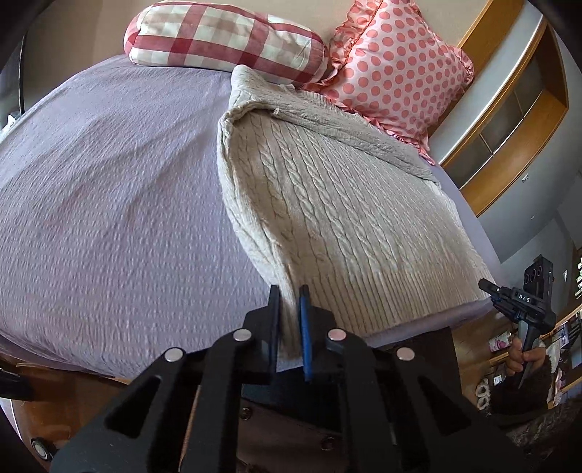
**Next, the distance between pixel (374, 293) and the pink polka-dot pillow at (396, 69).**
0.561 m.

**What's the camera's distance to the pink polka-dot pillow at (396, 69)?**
0.395 m.

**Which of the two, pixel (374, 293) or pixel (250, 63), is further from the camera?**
Pixel (250, 63).

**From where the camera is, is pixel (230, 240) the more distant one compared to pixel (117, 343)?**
Yes.

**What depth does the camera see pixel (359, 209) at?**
0.216 m.

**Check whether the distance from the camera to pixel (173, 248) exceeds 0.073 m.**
Yes.

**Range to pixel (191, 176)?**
0.155 m.

